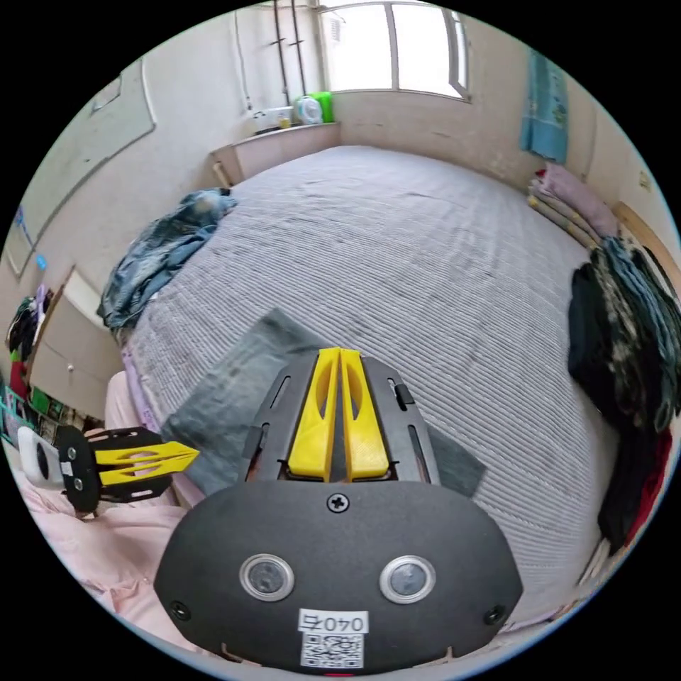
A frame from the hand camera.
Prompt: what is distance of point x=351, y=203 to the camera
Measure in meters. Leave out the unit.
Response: 0.587

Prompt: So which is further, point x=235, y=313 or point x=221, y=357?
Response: point x=235, y=313

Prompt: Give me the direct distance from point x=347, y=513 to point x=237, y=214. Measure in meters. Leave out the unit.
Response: 0.925

